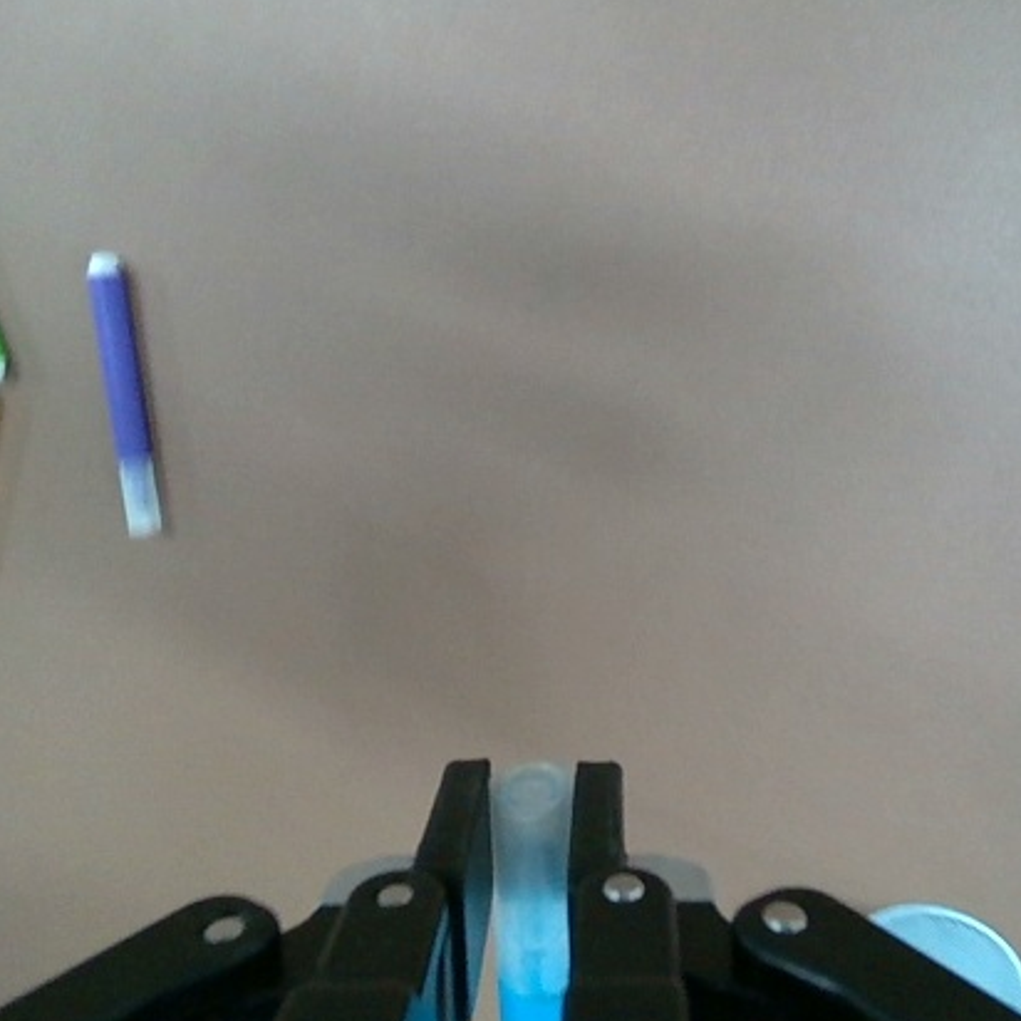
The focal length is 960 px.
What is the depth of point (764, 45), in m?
0.362
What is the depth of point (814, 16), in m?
0.356
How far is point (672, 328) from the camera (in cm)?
39.5
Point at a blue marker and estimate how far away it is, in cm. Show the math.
Location: (107, 286)
Edge pixels: (102, 252), (148, 536)
Size in the image = sqrt((148 - 102)**2 + (536 - 252)**2) = 288 px
Real size ~ 13.9 cm
Depth = focal length * real size / size in the image = 960 * 13.9 / 288 = 46.3 cm
